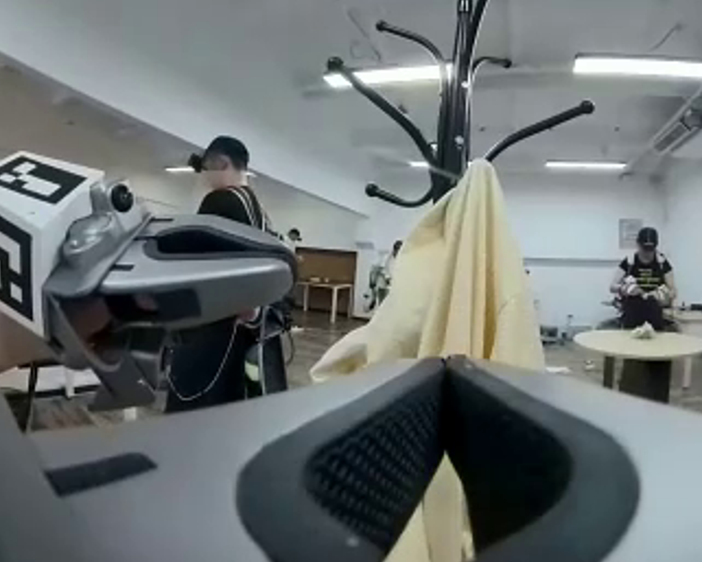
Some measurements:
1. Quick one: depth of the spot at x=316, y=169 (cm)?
Roughly 491.4 cm from the viewpoint.
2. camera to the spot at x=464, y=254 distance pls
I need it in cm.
The camera is 30.2 cm from the spot at x=464, y=254.
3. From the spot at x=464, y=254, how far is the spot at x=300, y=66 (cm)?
roughly 427.0 cm
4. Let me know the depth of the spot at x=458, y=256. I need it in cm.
Approximately 30.9 cm.
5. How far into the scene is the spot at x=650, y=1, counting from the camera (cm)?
Approximately 134.9 cm.
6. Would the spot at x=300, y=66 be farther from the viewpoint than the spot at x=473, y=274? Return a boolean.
True
